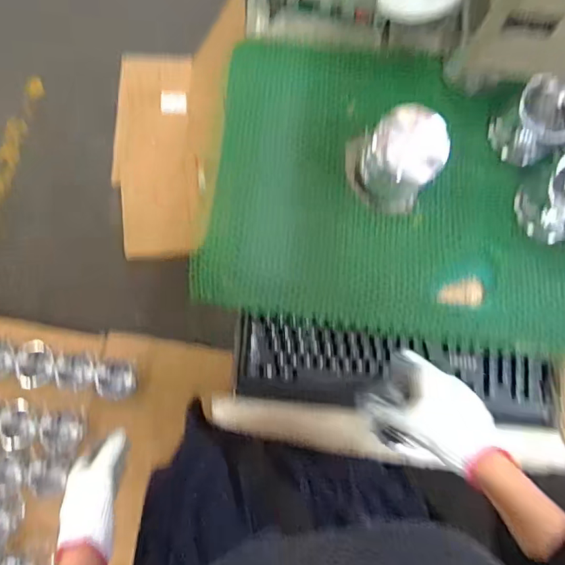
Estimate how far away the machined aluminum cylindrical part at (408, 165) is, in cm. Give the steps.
Edge pixels: (437, 112), (367, 198)
Actual size: about 14.6 cm
Size in the image = sqrt((437 - 367)^2 + (198 - 112)^2) = 111 px
Focal length: about 480 px
Depth = focal length * actual size / size in the image = 480 * 14.6 / 111 = 63.1 cm
